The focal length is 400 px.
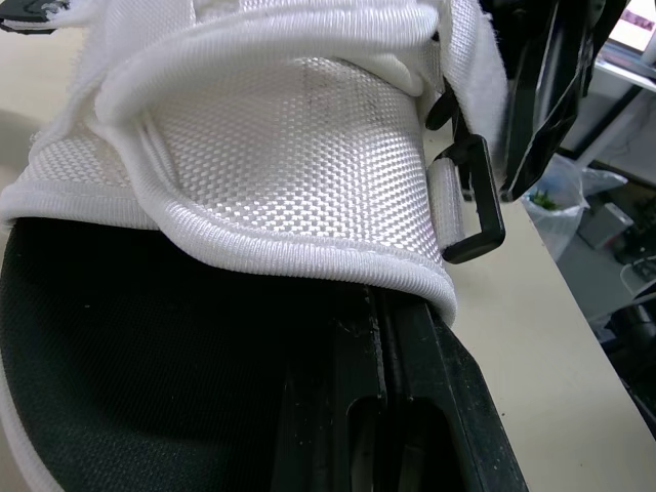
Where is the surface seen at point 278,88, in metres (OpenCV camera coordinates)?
(-0.009, -0.028, 0.070)

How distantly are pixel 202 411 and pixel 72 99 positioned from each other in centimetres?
6.6

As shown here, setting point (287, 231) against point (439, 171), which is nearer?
point (287, 231)

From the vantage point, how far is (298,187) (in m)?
0.065

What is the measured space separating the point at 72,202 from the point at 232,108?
1.29 inches

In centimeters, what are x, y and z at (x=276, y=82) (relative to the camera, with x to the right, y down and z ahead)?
(-0.9, -2.9, 7.0)

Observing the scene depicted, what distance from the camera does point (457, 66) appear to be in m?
0.090

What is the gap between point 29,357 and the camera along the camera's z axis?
7.1 centimetres

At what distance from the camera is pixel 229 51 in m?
0.061

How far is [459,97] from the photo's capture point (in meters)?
0.095

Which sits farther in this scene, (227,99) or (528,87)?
(528,87)

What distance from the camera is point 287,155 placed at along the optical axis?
2.62 inches

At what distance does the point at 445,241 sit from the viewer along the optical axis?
88mm

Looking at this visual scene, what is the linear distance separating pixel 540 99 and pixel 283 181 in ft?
0.269

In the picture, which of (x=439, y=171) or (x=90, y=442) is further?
(x=439, y=171)

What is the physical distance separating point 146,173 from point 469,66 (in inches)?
2.91

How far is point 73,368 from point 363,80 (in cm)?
7.7

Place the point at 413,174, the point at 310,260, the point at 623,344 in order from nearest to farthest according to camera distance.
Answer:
the point at 310,260
the point at 413,174
the point at 623,344

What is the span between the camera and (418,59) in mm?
86

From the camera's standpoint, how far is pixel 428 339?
0.201ft

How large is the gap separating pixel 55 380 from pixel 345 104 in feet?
0.238

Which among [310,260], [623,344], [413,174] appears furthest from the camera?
[623,344]

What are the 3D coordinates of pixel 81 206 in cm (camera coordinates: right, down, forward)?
(-4.3, -0.7, 7.0)
